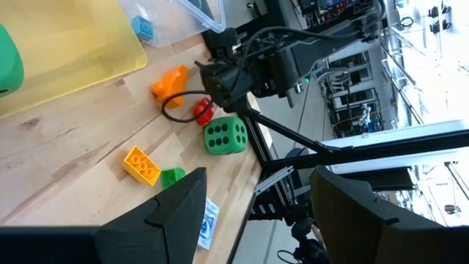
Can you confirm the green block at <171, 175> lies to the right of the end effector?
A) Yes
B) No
B)

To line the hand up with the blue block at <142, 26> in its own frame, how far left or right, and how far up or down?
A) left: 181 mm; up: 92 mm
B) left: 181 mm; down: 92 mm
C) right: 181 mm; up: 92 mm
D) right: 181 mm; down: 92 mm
A)

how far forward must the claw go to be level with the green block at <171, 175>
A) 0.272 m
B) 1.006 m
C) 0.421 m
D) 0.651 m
A)

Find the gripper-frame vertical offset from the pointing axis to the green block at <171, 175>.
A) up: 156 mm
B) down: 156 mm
B)

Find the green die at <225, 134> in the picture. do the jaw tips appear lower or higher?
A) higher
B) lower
B)

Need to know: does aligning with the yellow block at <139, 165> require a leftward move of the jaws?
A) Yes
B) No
A)

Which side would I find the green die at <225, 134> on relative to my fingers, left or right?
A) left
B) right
A)

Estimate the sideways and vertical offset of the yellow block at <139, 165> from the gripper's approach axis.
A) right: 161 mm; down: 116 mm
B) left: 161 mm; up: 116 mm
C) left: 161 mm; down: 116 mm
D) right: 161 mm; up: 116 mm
C)

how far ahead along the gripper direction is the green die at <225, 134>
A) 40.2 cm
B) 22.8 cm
A)

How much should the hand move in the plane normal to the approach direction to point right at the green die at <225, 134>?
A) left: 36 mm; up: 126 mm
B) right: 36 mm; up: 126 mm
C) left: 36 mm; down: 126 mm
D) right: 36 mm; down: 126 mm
C)

